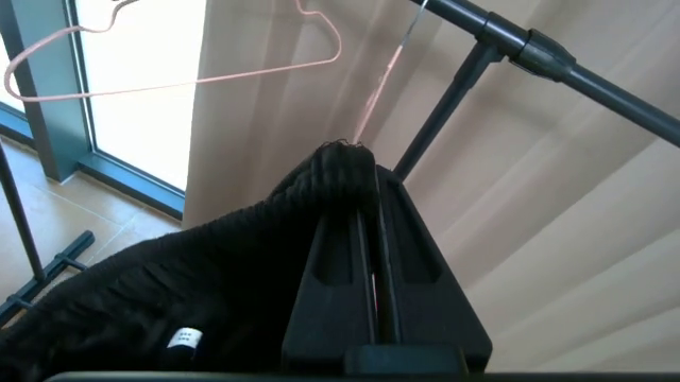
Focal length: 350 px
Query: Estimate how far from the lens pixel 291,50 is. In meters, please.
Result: Approximately 0.599 meters
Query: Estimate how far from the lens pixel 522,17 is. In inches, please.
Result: Approximately 18.4 inches
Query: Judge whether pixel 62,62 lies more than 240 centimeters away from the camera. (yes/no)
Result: No
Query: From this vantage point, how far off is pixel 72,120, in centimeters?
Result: Approximately 123.3 centimeters
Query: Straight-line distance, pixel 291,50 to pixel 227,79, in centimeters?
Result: Approximately 16.0 centimeters
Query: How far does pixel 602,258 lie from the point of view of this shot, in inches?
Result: Approximately 25.4 inches
